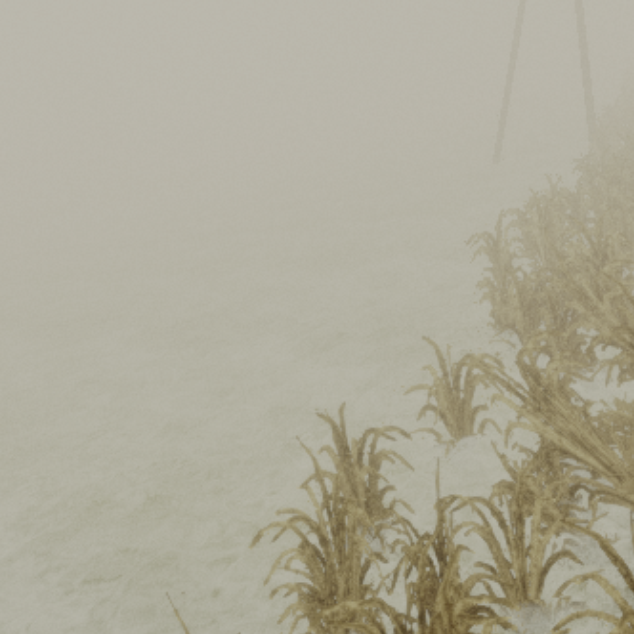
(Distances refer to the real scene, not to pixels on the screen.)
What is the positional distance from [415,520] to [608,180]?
8.54 metres

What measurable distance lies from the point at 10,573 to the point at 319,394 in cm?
506

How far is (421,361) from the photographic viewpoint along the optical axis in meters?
10.2

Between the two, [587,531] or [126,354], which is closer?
[587,531]

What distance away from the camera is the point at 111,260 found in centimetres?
2893

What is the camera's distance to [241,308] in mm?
16124

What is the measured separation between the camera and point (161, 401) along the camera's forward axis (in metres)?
11.1

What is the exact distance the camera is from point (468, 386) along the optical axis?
21.2ft

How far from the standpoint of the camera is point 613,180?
1306cm

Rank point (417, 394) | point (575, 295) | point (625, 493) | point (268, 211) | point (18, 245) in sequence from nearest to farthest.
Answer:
point (625, 493) < point (575, 295) < point (417, 394) < point (268, 211) < point (18, 245)

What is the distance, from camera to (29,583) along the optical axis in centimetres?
645

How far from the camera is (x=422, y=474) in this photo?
7.15 metres

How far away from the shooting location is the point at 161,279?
22.3 meters

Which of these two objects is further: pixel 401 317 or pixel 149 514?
pixel 401 317

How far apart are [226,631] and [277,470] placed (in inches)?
107

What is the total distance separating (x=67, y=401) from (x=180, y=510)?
583 cm

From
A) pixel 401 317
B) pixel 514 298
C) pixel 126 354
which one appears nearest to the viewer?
pixel 514 298

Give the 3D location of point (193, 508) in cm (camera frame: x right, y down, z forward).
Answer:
(-156, 241, 749)

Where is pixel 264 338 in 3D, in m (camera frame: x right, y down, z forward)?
(-1.19, 0.50, 13.26)

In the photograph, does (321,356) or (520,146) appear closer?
(321,356)
